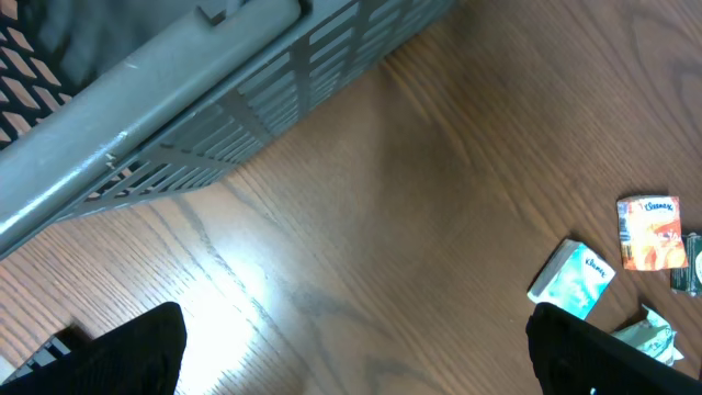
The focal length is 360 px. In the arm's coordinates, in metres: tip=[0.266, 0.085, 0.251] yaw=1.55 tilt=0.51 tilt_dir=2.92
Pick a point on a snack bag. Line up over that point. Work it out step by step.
Snack bag: at (649, 213)
Where the gripper would land: (323, 243)
Error right in the picture ≈ 0.324 m
Error up in the picture ≈ 0.032 m
Picture right, in the arm's axes = (cos(yaw), sin(yaw)) = (cos(1.55), sin(1.55)) = (0.021, 1.000)
Picture up, in the arm's axes = (-sin(yaw), cos(yaw)) = (-1.000, 0.021)
Move = error right · picture right + error up · picture up = 0.324 · (0.021, 1.000) + 0.032 · (-1.000, 0.021) = (-0.025, 0.325) m
Goal = tip + move = (0.266, 0.085) + (-0.025, 0.325) = (0.241, 0.410) m
Distance to move = √((-0.025)² + 0.325²) = 0.326 m
Lined up to begin with (within 0.02 m)? 0.326 ≥ 0.02, so no
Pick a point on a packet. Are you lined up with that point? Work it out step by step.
Packet: at (649, 335)
Where the gripper would land: (323, 243)
Error right in the picture ≈ 0.329 m
Error up in the picture ≈ -0.091 m
Picture right, in the arm's axes = (cos(yaw), sin(yaw)) = (cos(1.55), sin(1.55)) = (0.021, 1.000)
Picture up, in the arm's axes = (-sin(yaw), cos(yaw)) = (-1.000, 0.021)
Move = error right · picture right + error up · picture up = 0.329 · (0.021, 1.000) + (-0.091) · (-1.000, 0.021) = (0.098, 0.327) m
Goal = tip + move = (0.266, 0.085) + (0.098, 0.327) = (0.364, 0.412) m
Distance to move = √(0.098² + 0.327²) = 0.341 m
Lined up (within 0.02 m)? 0.341 ≥ 0.02, so no
